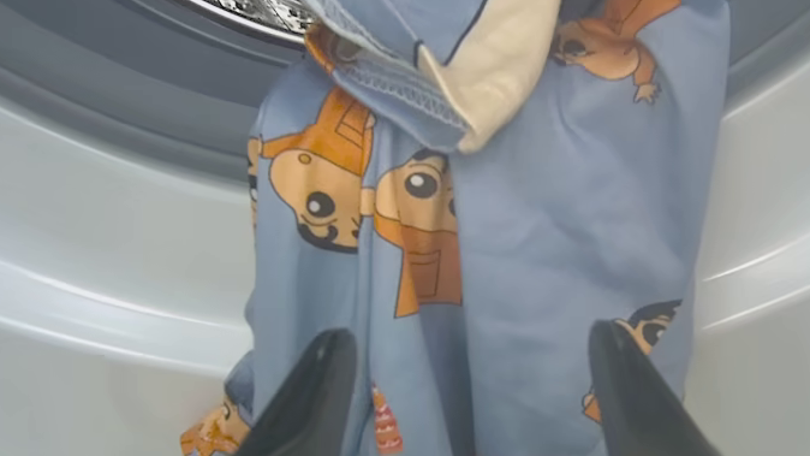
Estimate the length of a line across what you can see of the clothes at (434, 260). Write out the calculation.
Actual span ~ 13.9 cm
Endpoints: (254, 220), (693, 319)
Span in the image = sqrt((693 - 254)**2 + (319 - 220)**2) = 450 px
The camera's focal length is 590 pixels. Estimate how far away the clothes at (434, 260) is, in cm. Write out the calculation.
Depth = focal length * actual span / span in the image = 590 * 13.9 / 450 = 18.2 cm
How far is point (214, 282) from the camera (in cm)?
22.2
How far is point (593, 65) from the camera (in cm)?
16.9
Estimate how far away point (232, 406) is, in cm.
22.5
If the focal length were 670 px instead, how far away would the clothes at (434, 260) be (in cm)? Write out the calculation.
Depth = focal length * actual span / span in the image = 670 * 13.9 / 450 = 20.7 cm
